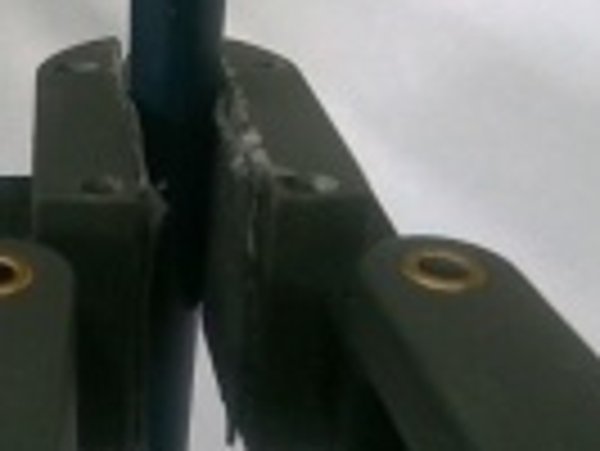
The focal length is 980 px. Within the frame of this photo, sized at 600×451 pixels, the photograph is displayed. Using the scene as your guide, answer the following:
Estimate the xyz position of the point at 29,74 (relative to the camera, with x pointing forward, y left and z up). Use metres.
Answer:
(0.253, 0.072, 0.040)

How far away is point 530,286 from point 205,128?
0.04 meters

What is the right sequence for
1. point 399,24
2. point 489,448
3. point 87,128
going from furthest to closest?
point 399,24, point 87,128, point 489,448

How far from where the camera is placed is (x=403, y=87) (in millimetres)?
204

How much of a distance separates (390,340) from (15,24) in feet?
0.73

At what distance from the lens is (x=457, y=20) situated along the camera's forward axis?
207mm

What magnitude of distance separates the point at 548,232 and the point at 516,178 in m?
0.01

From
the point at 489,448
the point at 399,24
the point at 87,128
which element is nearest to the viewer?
the point at 489,448

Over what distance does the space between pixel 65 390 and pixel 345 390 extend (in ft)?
0.09

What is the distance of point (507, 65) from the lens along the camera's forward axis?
0.20 m

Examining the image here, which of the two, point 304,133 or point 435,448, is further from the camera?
point 304,133

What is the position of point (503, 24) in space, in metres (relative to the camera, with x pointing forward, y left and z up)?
(0.202, -0.039, 0.040)

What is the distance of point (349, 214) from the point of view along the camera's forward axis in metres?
0.08

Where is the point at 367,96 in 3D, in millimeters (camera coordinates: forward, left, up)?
(206, -13, 26)

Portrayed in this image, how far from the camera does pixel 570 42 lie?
19.5 centimetres

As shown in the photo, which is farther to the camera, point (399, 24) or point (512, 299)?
point (399, 24)

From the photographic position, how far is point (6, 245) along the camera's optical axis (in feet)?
0.24

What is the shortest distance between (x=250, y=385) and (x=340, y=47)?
5.53 inches

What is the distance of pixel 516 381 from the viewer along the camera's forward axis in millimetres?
67

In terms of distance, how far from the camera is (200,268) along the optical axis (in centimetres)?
10.2

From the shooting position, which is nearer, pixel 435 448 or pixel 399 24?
pixel 435 448

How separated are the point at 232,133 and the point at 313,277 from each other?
0.02 m

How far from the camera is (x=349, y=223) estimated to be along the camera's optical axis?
0.267 ft
